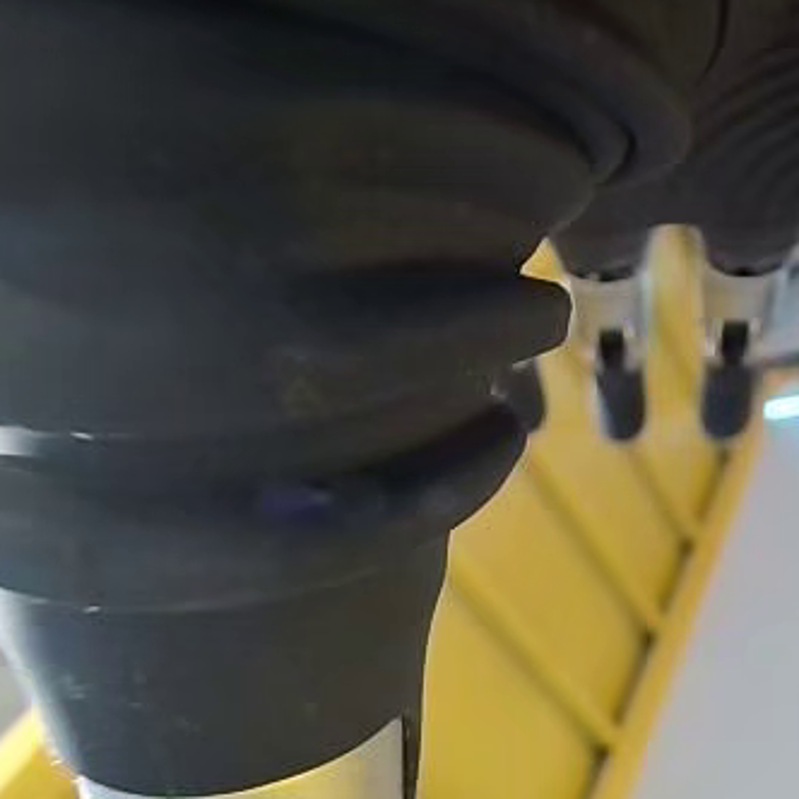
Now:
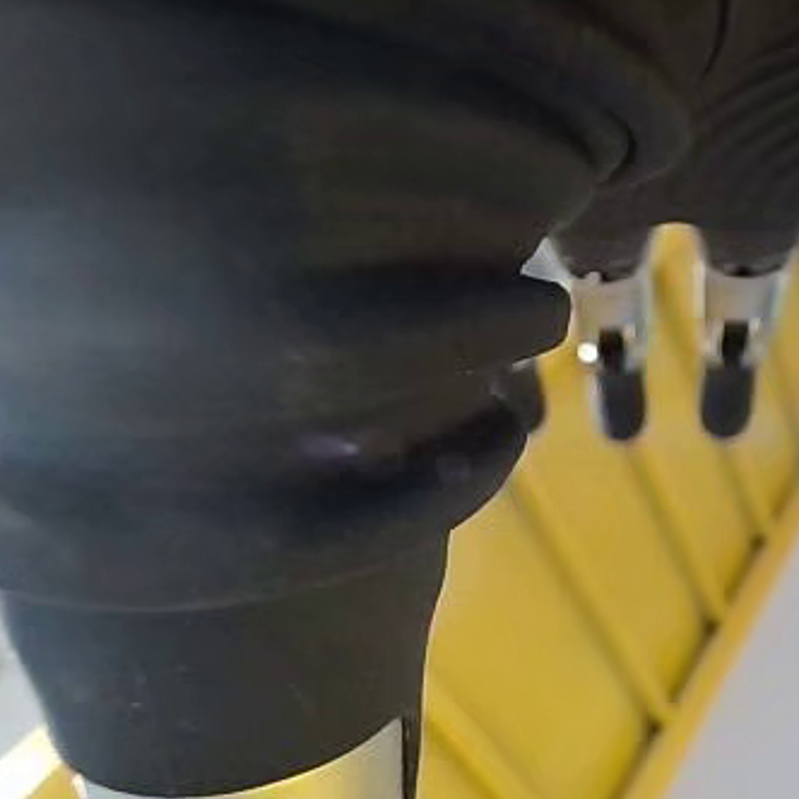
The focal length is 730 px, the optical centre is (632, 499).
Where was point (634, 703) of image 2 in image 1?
[578, 733]
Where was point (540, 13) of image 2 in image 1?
on the gripper
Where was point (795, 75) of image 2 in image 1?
on the gripper
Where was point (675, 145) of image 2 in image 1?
on the gripper
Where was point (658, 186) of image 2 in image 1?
on the gripper
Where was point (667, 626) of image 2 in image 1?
[602, 647]
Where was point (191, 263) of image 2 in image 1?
on the gripper
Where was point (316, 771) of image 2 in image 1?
on the gripper
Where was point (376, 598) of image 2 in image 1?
on the gripper
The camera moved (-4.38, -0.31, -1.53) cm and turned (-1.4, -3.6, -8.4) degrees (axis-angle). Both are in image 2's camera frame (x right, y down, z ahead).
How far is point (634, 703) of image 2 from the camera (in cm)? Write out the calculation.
Match in image 1: (578, 733)
Lens distortion: small
Without the rotation = (578, 733) rotated by (1.4, 3.6, 8.4) degrees = (592, 706)
Shift in x = 592 - 634 = -42 px
Pixels from centre = 592 - 632 = -40 px
Depth = (focal length * move right - pixels from centre * move ahead) / shift = (730 * (-4.38) - (-40) * (-1.53)) / (-42) = (-3197.4 - 61.2) / (-42) = -3258.6 / (-42) = 77.6 cm
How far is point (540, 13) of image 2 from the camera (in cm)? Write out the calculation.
Match in image 1: it moves with the camera, so can't triangulate
Estimated depth ≈ 4.7 cm
